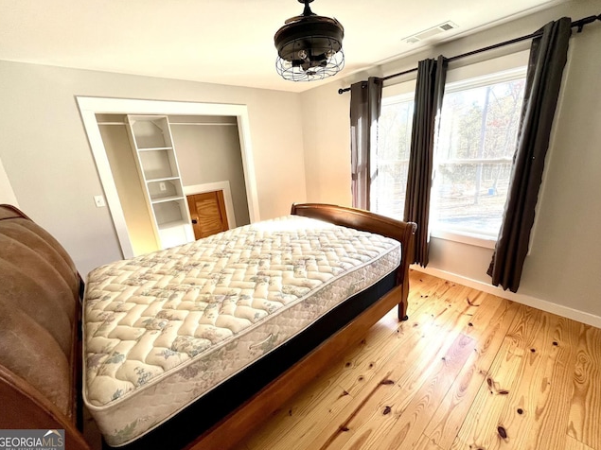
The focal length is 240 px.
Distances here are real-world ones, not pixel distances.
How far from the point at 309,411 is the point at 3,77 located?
3.15m

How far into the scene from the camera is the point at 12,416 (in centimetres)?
60

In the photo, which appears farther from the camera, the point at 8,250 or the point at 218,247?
the point at 218,247

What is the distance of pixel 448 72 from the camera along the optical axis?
2.15m

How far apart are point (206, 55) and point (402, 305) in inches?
105

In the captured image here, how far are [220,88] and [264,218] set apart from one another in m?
1.71

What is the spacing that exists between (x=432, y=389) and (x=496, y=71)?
241 cm

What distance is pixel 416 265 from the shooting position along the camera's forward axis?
9.43ft

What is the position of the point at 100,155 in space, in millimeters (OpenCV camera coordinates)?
(-1826, -635, 2168)

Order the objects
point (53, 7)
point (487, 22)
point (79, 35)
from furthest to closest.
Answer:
point (487, 22) > point (79, 35) > point (53, 7)

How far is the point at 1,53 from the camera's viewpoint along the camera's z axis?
5.40 ft

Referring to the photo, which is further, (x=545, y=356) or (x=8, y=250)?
(x=545, y=356)

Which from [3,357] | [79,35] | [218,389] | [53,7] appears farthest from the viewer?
[79,35]

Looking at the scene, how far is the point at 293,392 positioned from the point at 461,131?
8.41 feet

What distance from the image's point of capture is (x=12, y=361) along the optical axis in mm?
639

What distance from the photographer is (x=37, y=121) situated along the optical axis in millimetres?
1896

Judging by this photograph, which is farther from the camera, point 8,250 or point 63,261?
point 63,261

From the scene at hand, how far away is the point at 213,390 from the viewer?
37.5 inches

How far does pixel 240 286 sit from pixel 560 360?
2.11 m

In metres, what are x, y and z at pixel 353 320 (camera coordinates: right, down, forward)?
(0.34, 0.62, 1.53)

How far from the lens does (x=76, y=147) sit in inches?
81.3

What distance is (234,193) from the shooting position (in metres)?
3.90

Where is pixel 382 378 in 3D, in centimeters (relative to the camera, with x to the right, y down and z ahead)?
(53, 100, 155)
